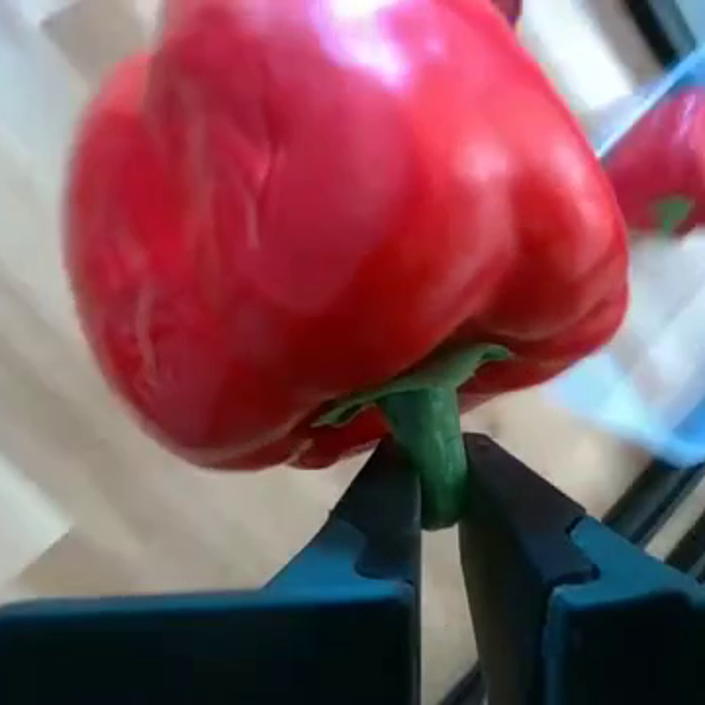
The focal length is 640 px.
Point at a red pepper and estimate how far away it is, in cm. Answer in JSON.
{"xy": [345, 237], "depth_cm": 7.2}
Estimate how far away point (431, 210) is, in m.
0.071
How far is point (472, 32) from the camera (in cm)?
8.0
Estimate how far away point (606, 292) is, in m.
0.087
